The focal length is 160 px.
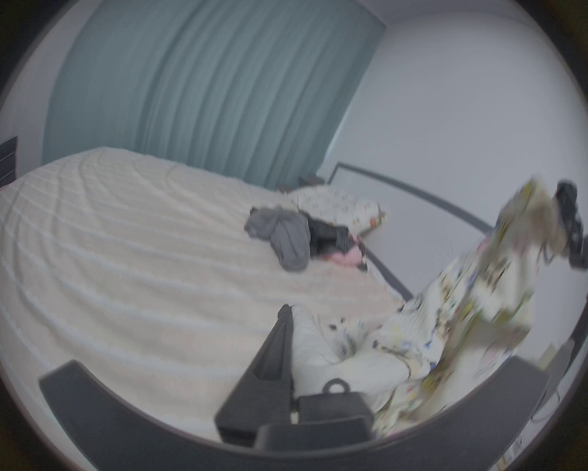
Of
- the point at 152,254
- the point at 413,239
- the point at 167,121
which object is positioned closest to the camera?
the point at 152,254

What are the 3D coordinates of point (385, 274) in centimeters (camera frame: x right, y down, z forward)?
(48.0, 20.5, 74.1)

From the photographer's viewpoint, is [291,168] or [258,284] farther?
[291,168]

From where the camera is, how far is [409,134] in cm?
74.7

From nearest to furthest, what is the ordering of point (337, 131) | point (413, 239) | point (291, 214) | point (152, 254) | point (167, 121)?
point (152, 254) < point (291, 214) < point (413, 239) < point (167, 121) < point (337, 131)

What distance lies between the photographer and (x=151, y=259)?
262 mm

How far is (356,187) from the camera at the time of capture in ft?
3.509

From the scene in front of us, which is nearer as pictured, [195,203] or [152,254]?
[152,254]

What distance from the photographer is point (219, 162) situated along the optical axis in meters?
1.281

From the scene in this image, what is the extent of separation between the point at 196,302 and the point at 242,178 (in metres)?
1.387

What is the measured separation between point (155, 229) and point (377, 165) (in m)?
1.217

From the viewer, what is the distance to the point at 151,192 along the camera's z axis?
0.475 m

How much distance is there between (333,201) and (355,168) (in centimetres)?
37.9

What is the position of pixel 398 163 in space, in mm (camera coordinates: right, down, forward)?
(644, -432, 803)

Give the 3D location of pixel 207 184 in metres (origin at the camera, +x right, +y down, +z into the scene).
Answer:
(-0.472, -0.276, 0.790)

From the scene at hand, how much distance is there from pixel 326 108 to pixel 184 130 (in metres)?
1.349

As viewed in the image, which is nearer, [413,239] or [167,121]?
[413,239]

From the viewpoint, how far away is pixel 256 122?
3.956 ft

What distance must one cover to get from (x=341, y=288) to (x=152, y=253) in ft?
1.746

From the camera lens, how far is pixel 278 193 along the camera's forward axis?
1.246 m

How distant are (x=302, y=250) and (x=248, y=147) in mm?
1259

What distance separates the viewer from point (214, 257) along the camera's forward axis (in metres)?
0.370

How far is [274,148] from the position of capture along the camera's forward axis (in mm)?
1380
